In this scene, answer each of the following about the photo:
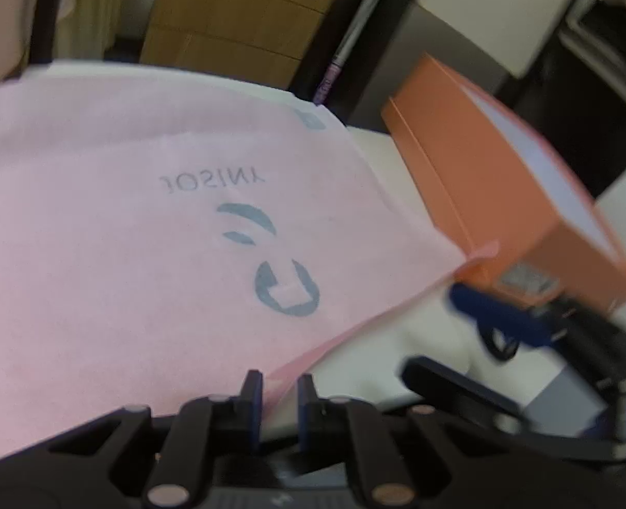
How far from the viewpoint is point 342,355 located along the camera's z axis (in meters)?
0.234

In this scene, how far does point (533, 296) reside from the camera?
0.327 m

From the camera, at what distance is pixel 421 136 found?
434mm

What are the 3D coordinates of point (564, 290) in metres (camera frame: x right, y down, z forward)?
(0.258, 0.029, 0.326)

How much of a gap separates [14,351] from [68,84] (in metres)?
0.225

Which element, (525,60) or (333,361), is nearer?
(333,361)

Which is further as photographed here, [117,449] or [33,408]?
[33,408]

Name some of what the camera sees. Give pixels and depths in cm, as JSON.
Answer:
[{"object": "orange shoe box", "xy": [493, 199], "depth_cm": 31.5}, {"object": "flat pink shopping bag", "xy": [106, 261], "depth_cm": 19.1}, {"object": "white table", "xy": [416, 323], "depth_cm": 28.8}]

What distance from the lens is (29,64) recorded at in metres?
0.272

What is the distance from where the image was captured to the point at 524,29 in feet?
1.430

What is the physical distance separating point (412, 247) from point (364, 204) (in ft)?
0.189

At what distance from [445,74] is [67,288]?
0.448 metres

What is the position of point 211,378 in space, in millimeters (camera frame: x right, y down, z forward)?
(-50, 61, 177)

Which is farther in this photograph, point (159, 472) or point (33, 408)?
point (33, 408)

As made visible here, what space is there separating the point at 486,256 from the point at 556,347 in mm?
155

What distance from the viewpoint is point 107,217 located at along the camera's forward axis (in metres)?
0.209

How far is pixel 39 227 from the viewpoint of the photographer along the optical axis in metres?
0.181

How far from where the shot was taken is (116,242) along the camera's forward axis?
0.660 ft
